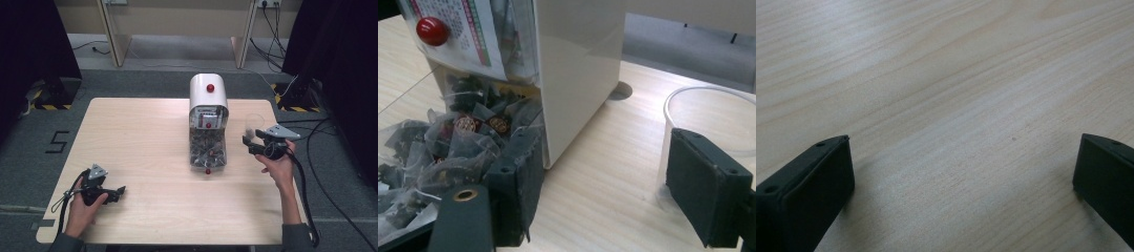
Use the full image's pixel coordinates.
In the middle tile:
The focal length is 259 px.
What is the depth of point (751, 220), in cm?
6.6
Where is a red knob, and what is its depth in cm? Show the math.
Position in the image: (432, 31)
Edge pixels: (426, 43), (438, 19)
Size in the image = sqrt((438 - 426)**2 + (43 - 19)**2) = 27 px
True size ~ 1.6 cm
Depth = focal length * true size / size in the image = 259 * 1.6 / 27 = 15.3 cm
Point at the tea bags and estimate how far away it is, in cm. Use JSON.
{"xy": [443, 147], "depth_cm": 20.5}
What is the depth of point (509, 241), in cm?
7.5
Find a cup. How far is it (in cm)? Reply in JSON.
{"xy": [719, 107], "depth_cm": 19.8}
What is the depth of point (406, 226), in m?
0.159
